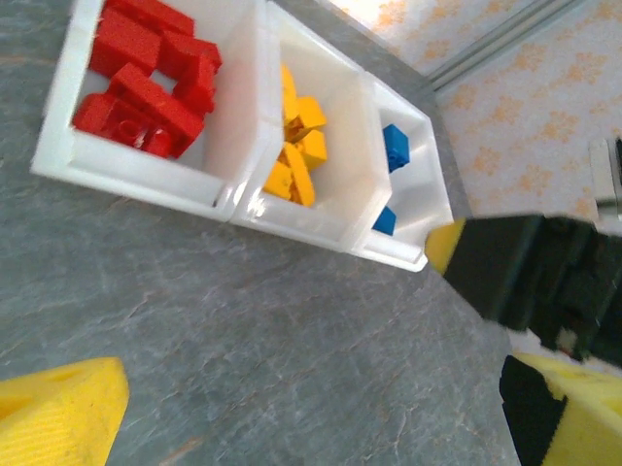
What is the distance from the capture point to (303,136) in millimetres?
374

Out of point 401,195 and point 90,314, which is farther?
point 401,195

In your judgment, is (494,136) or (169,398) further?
(494,136)

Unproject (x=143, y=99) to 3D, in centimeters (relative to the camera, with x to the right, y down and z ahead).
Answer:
(-10.8, -9.0, 25.3)

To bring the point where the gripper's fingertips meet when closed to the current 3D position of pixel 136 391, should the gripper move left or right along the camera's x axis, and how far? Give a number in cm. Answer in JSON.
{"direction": "left", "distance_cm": 10.1}

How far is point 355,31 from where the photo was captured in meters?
0.591

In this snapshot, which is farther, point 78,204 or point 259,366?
point 259,366

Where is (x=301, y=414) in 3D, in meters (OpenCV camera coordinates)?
(-0.003, 0.140, 0.295)

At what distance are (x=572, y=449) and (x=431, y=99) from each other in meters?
0.738

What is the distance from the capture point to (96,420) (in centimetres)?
8.3

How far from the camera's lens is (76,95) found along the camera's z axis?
19.2 cm

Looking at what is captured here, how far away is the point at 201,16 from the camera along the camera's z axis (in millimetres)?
306

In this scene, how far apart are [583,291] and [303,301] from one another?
0.208 metres

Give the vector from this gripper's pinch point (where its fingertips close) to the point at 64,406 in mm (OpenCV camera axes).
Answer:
(-48, -1, -20)

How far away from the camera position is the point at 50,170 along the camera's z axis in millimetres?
203

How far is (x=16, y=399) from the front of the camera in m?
0.071

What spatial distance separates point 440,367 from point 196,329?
0.306 meters

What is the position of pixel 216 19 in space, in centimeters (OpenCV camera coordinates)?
(-7.3, -17.4, 30.8)

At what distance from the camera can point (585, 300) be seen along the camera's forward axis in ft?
0.577

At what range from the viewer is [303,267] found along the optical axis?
1.141ft

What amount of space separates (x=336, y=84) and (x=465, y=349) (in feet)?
1.195

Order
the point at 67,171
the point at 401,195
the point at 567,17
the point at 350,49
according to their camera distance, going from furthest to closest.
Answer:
the point at 567,17, the point at 350,49, the point at 401,195, the point at 67,171

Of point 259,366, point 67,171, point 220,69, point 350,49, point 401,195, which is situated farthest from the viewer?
point 350,49

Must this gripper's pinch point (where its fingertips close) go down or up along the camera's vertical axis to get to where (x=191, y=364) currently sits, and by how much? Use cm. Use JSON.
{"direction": "down", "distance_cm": 5.2}

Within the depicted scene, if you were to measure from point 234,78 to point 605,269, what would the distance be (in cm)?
26.7

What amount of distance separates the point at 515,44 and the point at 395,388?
64.9 cm

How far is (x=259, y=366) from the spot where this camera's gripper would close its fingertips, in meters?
0.204
